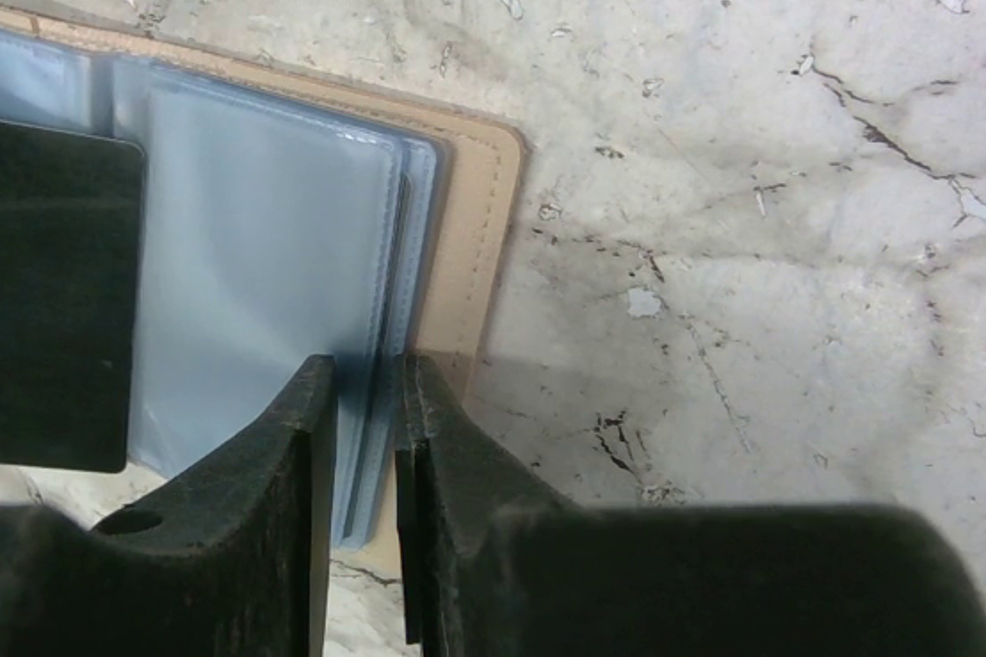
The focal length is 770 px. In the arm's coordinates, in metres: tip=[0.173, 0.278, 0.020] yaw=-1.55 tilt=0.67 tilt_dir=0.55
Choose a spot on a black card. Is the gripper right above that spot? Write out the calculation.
Black card: pixel (8, 198)
Where the gripper would land: (371, 368)
Gap right in the image: about -0.072 m
Gap up in the image: about 0.032 m
Image right, in the arm's axes = (cos(yaw), sin(yaw)) = (cos(-1.55), sin(-1.55)) = (0.021, -1.000)
Image up, in the arm's axes = (-sin(yaw), cos(yaw)) = (1.000, 0.021)
Move = gap right * image right + gap up * image up = -0.072 * (0.021, -1.000) + 0.032 * (1.000, 0.021) = (0.030, 0.073) m
New position = tip + move = (0.173, 0.278) + (0.030, 0.073) = (0.203, 0.351) m
Distance to move = sqrt(0.030^2 + 0.073^2) = 0.079 m
Lined up (within 0.02 m)? 0.079 >= 0.02, so no
